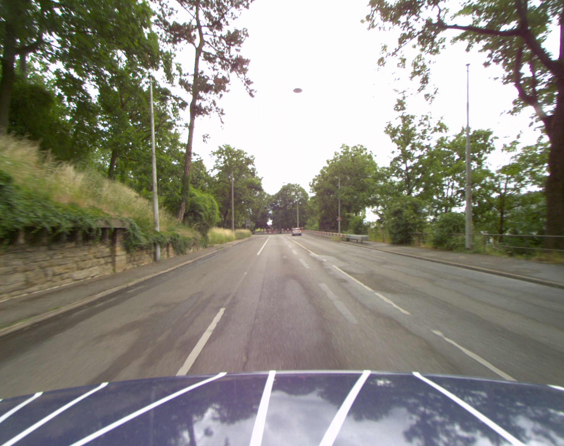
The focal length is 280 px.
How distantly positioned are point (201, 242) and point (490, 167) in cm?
2622

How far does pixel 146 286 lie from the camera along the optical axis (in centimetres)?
876

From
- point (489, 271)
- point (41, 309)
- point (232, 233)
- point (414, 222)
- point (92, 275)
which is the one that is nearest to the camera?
point (41, 309)

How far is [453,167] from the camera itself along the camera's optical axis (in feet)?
86.7

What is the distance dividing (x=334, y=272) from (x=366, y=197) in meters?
27.5

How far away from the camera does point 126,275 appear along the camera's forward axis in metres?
9.90

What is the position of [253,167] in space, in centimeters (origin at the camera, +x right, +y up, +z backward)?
(-523, 974, -4995)

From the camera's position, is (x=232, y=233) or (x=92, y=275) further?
(x=232, y=233)

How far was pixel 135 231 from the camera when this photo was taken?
34.6ft

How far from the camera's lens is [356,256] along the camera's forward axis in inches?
624

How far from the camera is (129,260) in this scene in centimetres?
1094

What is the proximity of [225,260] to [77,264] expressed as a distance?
25.8 ft

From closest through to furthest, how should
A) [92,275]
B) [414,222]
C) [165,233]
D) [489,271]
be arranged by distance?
[92,275] < [489,271] < [165,233] < [414,222]

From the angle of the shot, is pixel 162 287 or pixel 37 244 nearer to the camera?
pixel 37 244

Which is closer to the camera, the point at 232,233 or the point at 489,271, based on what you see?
the point at 489,271

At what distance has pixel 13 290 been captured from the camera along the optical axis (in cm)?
599

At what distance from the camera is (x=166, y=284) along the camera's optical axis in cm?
895

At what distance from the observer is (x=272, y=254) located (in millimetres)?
17753

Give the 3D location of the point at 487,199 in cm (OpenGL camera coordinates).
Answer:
(1712, 196, -2407)

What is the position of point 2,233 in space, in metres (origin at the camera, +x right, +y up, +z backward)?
(-5.55, -0.21, -5.35)

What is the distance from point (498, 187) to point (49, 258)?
29.1m

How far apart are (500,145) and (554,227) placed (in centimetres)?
1751

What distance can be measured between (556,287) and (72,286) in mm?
12770
